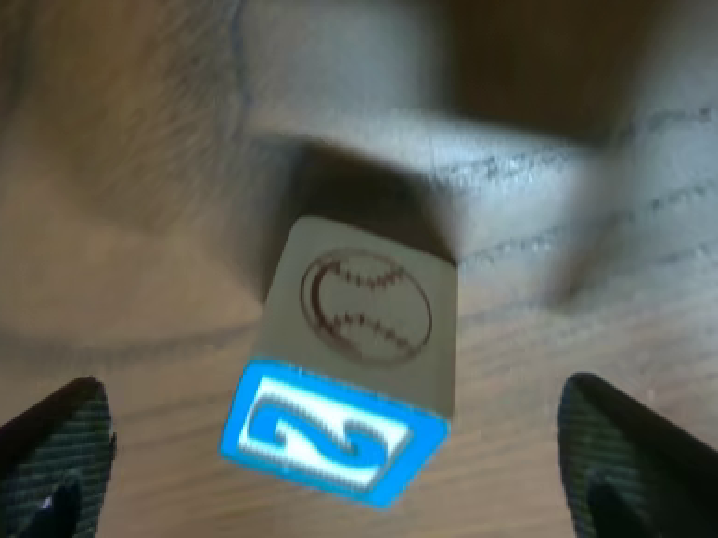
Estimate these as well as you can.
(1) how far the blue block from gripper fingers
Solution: 0.8 centimetres.
